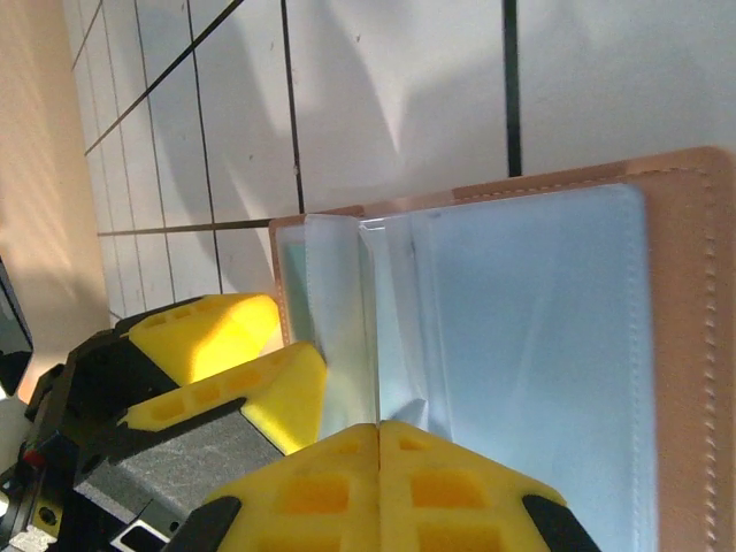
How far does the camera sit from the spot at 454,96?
0.120 m
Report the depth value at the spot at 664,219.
0.083 m
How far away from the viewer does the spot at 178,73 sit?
0.273 m
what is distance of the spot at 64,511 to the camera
0.131 m
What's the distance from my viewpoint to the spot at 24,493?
0.133 m
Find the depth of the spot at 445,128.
0.123 m
